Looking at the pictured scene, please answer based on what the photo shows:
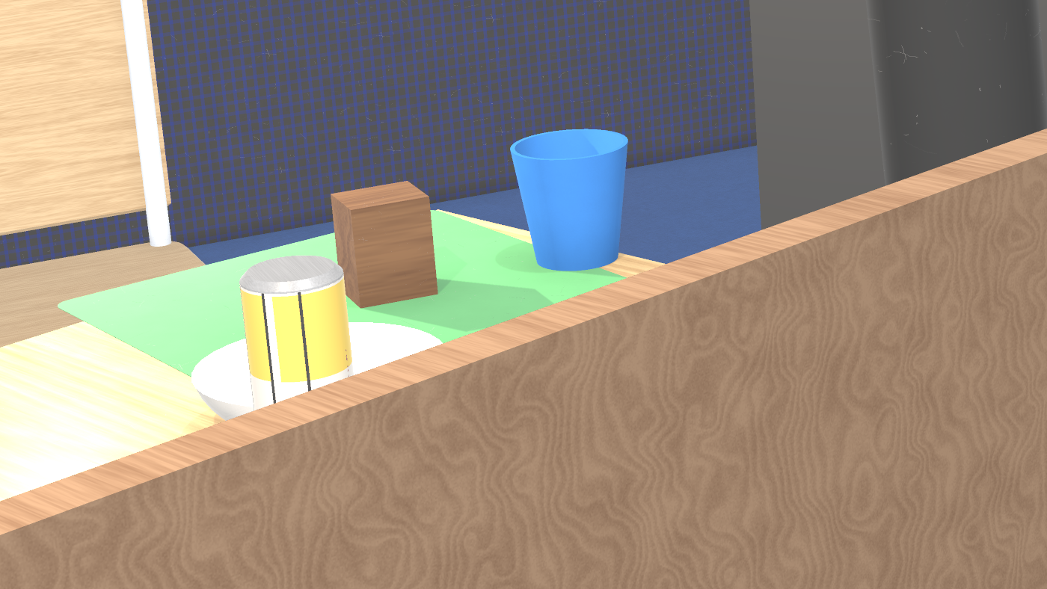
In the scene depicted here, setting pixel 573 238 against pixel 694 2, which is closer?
pixel 573 238

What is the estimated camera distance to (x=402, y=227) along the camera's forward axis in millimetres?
1754

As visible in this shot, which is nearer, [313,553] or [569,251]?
[313,553]

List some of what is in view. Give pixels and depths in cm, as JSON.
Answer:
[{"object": "block", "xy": [384, 244], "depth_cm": 175.3}]

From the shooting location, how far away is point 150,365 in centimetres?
168.2

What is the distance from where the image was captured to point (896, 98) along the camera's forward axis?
4.213 feet

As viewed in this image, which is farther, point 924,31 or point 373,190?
point 373,190

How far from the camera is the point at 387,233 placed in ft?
5.75

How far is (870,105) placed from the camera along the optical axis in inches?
82.58

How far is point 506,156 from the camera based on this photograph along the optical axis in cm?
540.4

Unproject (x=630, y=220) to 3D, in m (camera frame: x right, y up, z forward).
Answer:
(0.202, 0.139, 5.151)

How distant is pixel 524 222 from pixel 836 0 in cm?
311.1

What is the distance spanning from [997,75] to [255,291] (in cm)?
38.3

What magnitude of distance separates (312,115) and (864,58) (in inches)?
126.65

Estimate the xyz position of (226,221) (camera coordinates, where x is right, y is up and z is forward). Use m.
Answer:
(-0.568, 0.139, 5.225)

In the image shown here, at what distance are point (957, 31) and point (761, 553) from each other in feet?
1.48

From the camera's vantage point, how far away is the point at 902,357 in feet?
2.97

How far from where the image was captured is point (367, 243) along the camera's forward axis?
1.75m
